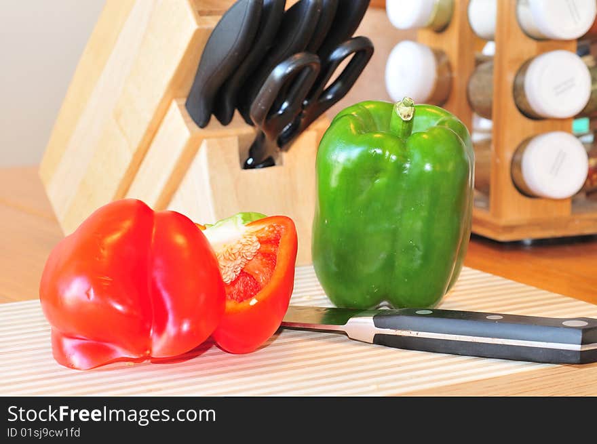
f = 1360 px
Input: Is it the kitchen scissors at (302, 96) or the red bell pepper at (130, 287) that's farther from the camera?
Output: The kitchen scissors.
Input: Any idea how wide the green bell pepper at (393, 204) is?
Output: Approximately 8 cm.
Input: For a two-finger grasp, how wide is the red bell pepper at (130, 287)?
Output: Approximately 8 cm.
